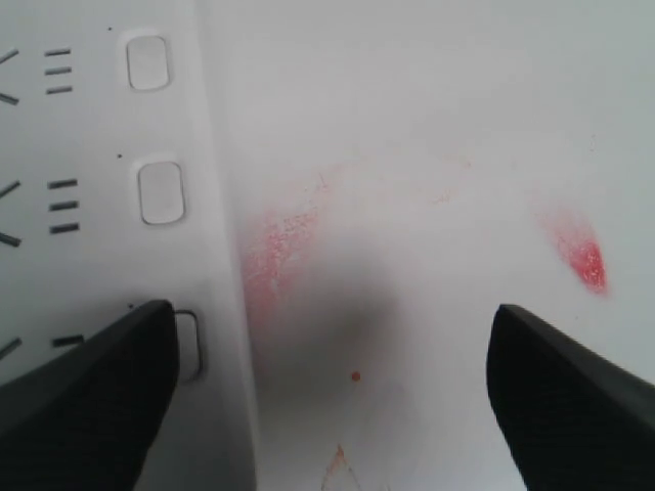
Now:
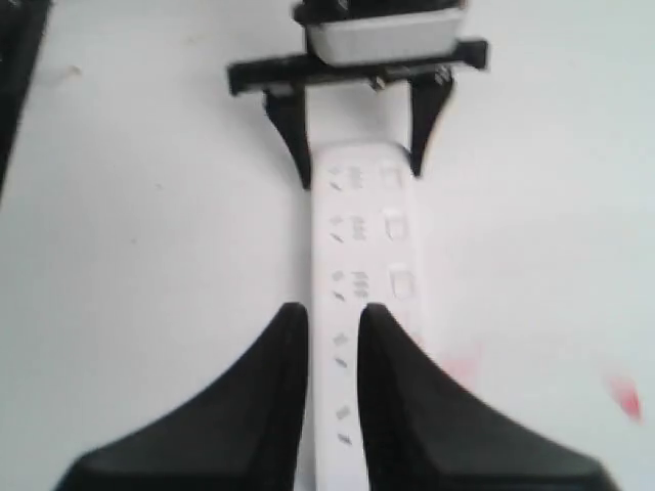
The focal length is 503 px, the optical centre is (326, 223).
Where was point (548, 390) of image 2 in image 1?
[446, 211]
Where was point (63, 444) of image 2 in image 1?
out of view
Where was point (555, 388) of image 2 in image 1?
[458, 206]
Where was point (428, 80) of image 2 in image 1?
out of view
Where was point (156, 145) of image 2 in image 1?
out of view
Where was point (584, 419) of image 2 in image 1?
[511, 256]
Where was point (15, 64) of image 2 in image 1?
out of view
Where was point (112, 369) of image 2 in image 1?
out of view
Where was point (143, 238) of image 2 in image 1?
out of view
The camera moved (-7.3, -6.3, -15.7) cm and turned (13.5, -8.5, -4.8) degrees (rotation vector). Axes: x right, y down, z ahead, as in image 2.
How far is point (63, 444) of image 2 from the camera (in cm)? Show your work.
Match in image 1: out of view, so can't triangulate
Depth by eye ≈ 30.6 cm
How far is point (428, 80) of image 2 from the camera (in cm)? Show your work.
Match in image 1: out of view, so can't triangulate
Depth by eye ≈ 31.0 cm
